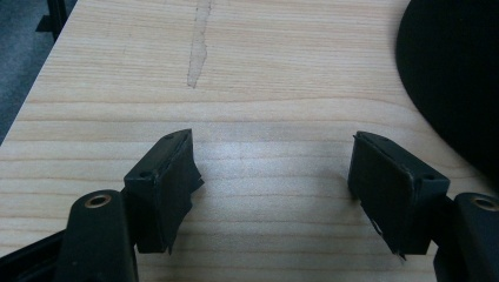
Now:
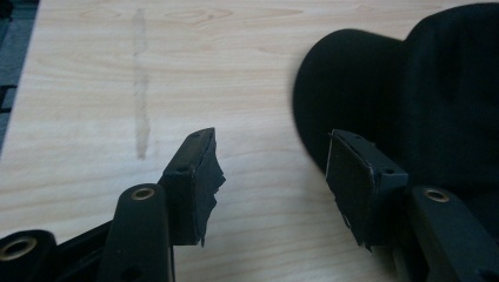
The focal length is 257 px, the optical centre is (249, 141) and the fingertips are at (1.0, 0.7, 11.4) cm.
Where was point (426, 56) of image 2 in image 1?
out of view
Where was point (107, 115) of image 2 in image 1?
[160, 37]
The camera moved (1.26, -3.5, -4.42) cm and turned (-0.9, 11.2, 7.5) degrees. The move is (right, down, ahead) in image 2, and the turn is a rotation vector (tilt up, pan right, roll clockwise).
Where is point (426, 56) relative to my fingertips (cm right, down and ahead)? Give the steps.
Match in image 1: out of view, so can't triangulate
Depth by eye: about 15.5 cm
Right of the camera = (x - centre x) * depth / focal length = (426 - 249) * 15.5 / 257 = 10.7 cm
Down from the camera = (y - centre y) * depth / focal length = (56 - 141) * 15.5 / 257 = -5.1 cm
Offset = (right, down, depth) - fingertips = (10.7, -5.1, 15.5) - (1.0, 0.7, 11.4) = (9.7, -5.8, 4.1) cm
Would the fingertips close on that exact spot? no
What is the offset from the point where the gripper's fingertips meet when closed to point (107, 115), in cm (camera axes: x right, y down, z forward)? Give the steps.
Match in image 1: (160, 37)
Lens distortion: small
With the camera's turn undone = (160, 37) rotated by (0.9, -11.2, -7.5) degrees = (83, 39)
Shift in y = 39 - 115 = -76 px
Pixels from centre = 39 - 141 = -102 px
Depth = (focal length * move down - pixels from centre * move ahead) / shift = (257 * (-3.5) - (-102) * (-4.42)) / (-76) = (-899.5 - 450.84) / (-76) = -1350.34 / (-76) = 17.8 cm
Right of the camera = (x - centre x) * depth / focal length = (107 - 249) * 17.8 / 257 = -9.8 cm
Down from the camera = (y - centre y) * depth / focal length = (115 - 141) * 17.8 / 257 = -1.8 cm
Offset = (right, down, depth) - fingertips = (-9.8, -1.8, 17.8) - (1.0, 0.7, 11.4) = (-10.8, -2.5, 6.4) cm
Would the fingertips close on that exact spot? no
